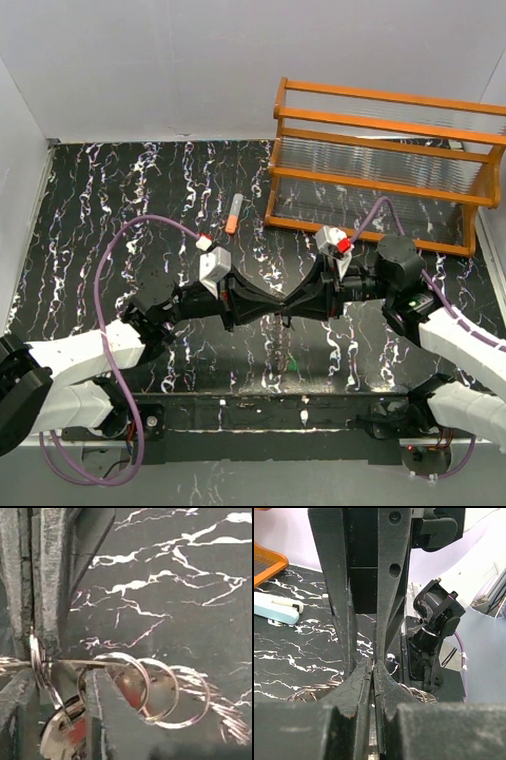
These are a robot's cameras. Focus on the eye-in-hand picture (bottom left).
### Estimate depth: the spot at pixel (29, 541). Use centimetres. Digits only.
13.2

### Tell me which of the spot at pixel (198, 584) and the spot at pixel (246, 685) is more distant from the lens.
spot at pixel (198, 584)

### Estimate how far the spot at pixel (205, 520) lies from the spot at pixel (105, 737) in the physical scene. Use centimetres. Digits only.
37.9

### distance from camera to the spot at pixel (51, 558)? Use centimetres. Digits only.
12.9

